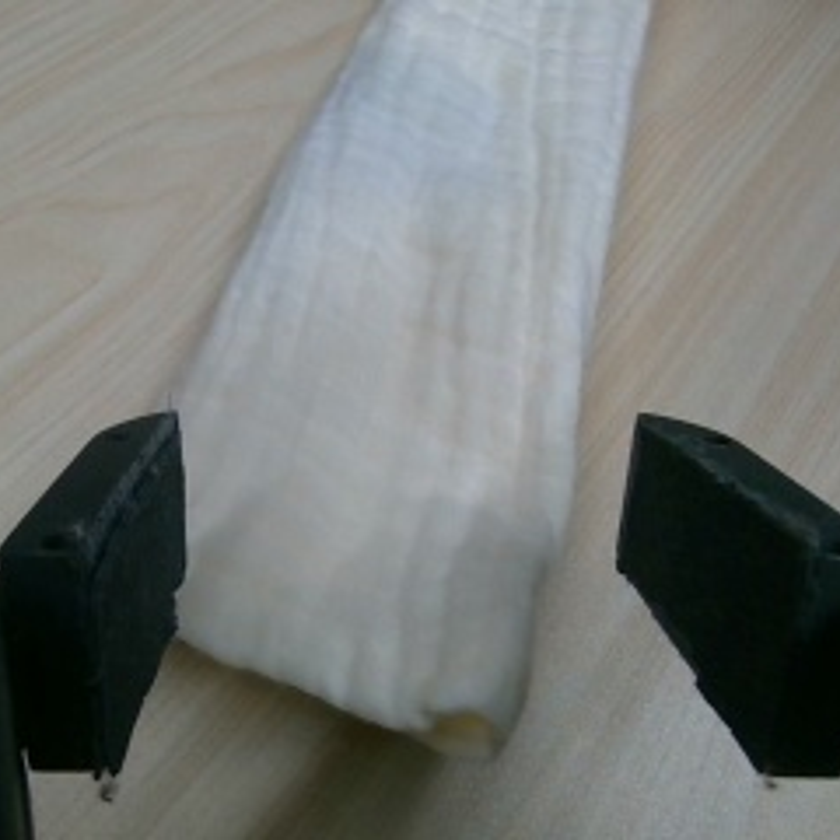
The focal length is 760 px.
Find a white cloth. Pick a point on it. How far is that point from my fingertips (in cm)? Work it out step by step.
Where the fingertips would meet: at (408, 463), depth ≈ 11.2 cm
White cloth: at (379, 393), depth ≈ 15.2 cm
Ahead = object depth - fingertip depth = 15.2 - 11.2 = 4.0 cm
Right of the fingertips ≈ -0.2 cm
Down from the fingertips ≈ -1.2 cm
Distance = sqrt(ahead^2 + right^2 + down^2) = sqrt(4.0^2 + (-0.2)^2 + (-1.2)^2) = 4.2 cm
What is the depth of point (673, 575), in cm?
8.7
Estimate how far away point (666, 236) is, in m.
0.179
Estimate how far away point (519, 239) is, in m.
0.175
